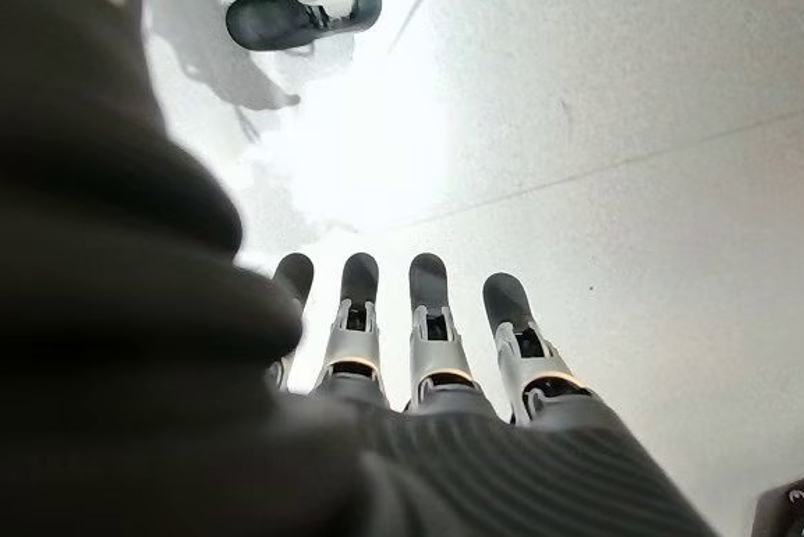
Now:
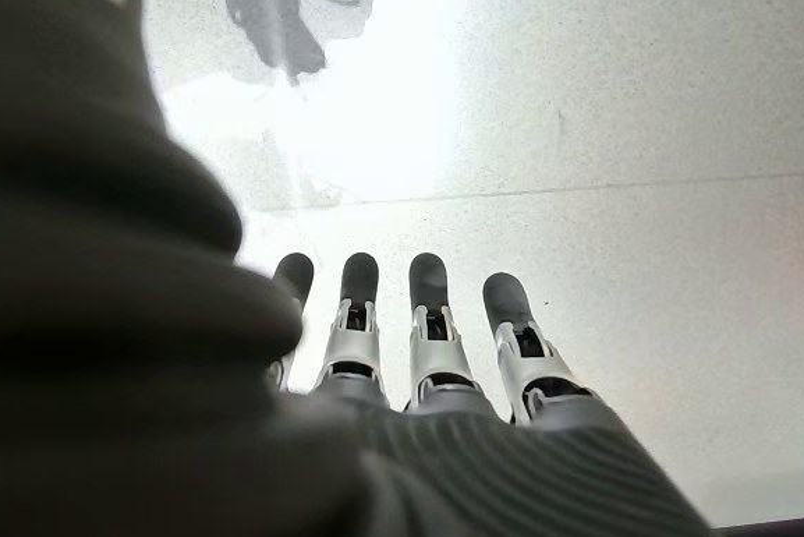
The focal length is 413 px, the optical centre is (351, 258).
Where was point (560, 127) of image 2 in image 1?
[567, 116]
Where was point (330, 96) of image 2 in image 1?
[339, 136]
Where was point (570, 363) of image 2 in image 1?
[627, 343]
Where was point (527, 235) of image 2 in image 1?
[557, 226]
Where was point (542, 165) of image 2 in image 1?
[557, 155]
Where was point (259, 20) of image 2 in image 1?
[259, 80]
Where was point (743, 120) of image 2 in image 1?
[743, 70]
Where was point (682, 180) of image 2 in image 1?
[697, 140]
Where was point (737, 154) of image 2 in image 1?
[745, 103]
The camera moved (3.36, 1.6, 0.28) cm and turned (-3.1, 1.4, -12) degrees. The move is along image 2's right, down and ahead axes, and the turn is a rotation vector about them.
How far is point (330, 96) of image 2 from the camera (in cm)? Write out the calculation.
Same point in image 1: (339, 136)
Lens distortion: small
Corrected for the turn = (339, 136) rotated by (3.1, -1.4, 12) degrees = (357, 111)
Parallax in x = 357 - 330 = 27 px
Pixels from centre = 357 - 351 = 6 px
Depth = (focal length * move right - pixels from centre * move ahead) / parallax = (413 * 3.36 - 6 * 0.28) / 27 = (1387.68 - 1.68) / 27 = 1386 / 27 = 51.3 cm
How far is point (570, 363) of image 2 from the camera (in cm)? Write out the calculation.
Same point in image 1: (627, 343)
Lens distortion: small
Corrected for the turn = (627, 343) rotated by (3.1, -1.4, 12) degrees = (589, 372)
Parallax in x = 589 - 570 = 19 px
Pixels from centre = 589 - 351 = 238 px
Depth = (focal length * move right - pixels from centre * move ahead) / parallax = (413 * 3.36 - 238 * 0.28) / 19 = (1387.68 - 66.64) / 19 = 1321.04 / 19 = 69.5 cm
